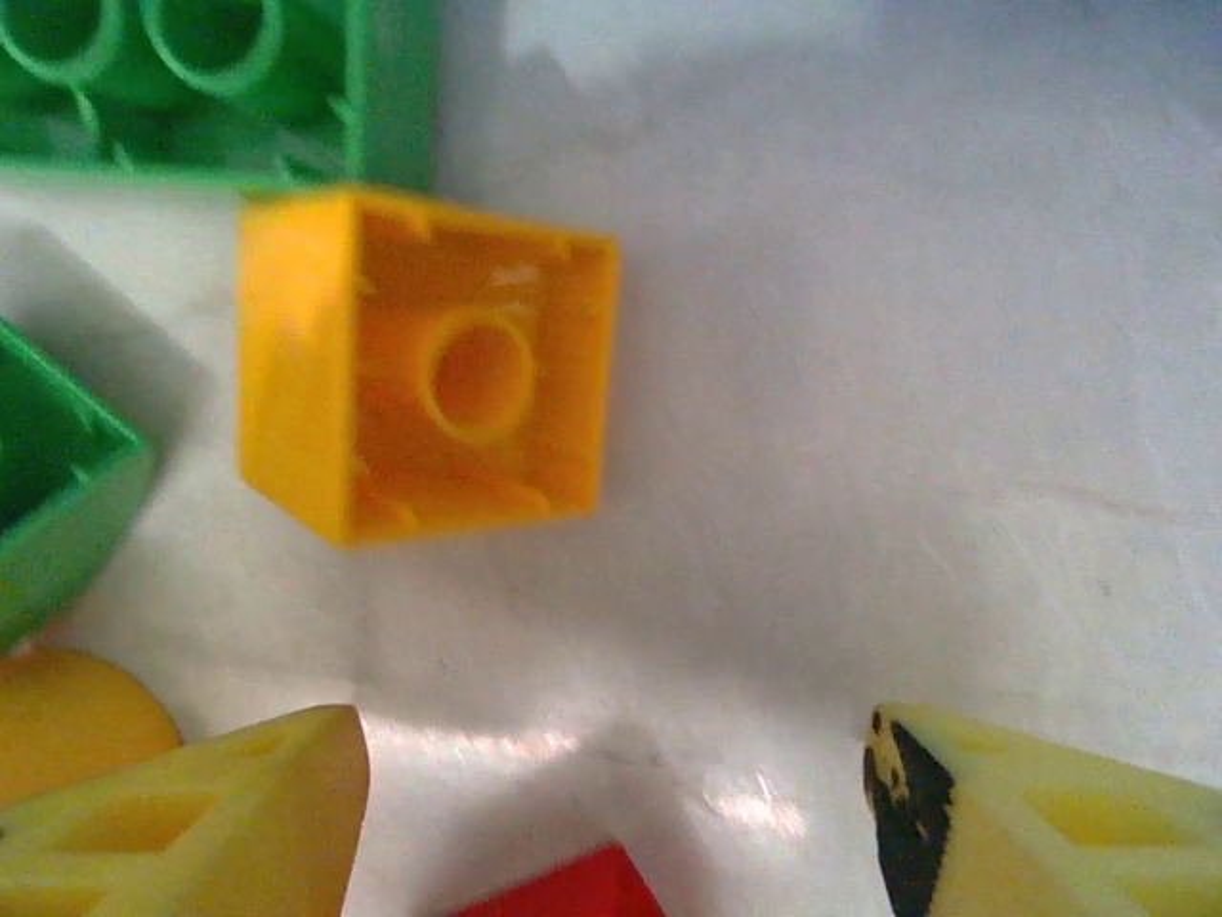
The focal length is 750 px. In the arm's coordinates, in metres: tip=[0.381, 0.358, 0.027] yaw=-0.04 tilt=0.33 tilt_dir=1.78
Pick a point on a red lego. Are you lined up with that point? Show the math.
Red lego: at (600, 883)
Where the gripper would land: (619, 712)
Gap right in the picture ≈ -0.002 m
Gap up in the picture ≈ -0.024 m
Picture right, in the arm's axes = (cos(yaw), sin(yaw)) = (cos(-0.04), sin(-0.04)) = (0.999, -0.040)
Picture up, in the arm's axes = (-sin(yaw), cos(yaw)) = (0.040, 0.999)
Move = gap right × picture right + gap up × picture up = -0.002 × (0.999, -0.040) + (-0.024) × (0.040, 0.999) = (-0.003, -0.024) m
New position = tip + move = (0.381, 0.358) + (-0.003, -0.024) = (0.378, 0.334) m
Distance to move = √((-0.003)² + (-0.024)²) = 0.024 m
Lined up (within 0.02 m)? 0.024 ≥ 0.02, so no
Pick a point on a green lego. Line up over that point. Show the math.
Green lego: at (73, 463)
Where the gripper would land: (619, 712)
Gap right in the picture ≈ -0.066 m
Gap up in the picture ≈ 0.035 m
Picture right, in the arm's axes = (cos(yaw), sin(yaw)) = (cos(-0.04), sin(-0.04)) = (0.999, -0.040)
Picture up, in the arm's axes = (-sin(yaw), cos(yaw)) = (0.040, 0.999)
Move = gap right × picture right + gap up × picture up = -0.066 × (0.999, -0.040) + 0.035 × (0.040, 0.999) = (-0.065, 0.038) m
New position = tip + move = (0.381, 0.358) + (-0.065, 0.038) = (0.316, 0.396) m
Distance to move = √((-0.065)² + 0.038²) = 0.075 m
Lined up already (within 0.02 m)? 0.075 ≥ 0.02, so no
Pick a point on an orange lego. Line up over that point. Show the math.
Orange lego: at (426, 342)
Where the gripper would land: (619, 712)
Gap right in the picture ≈ -0.016 m
Gap up in the picture ≈ 0.048 m
Picture right, in the arm's axes = (cos(yaw), sin(yaw)) = (cos(-0.04), sin(-0.04)) = (0.999, -0.040)
Picture up, in the arm's axes = (-sin(yaw), cos(yaw)) = (0.040, 0.999)
Move = gap right × picture right + gap up × picture up = -0.016 × (0.999, -0.040) + 0.048 × (0.040, 0.999) = (-0.014, 0.049) m
New position = tip + move = (0.381, 0.358) + (-0.014, 0.049) = (0.367, 0.407) m
Distance to move = √((-0.014)² + 0.049²) = 0.051 m
Lined up already (within 0.02 m)? 0.051 ≥ 0.02, so no
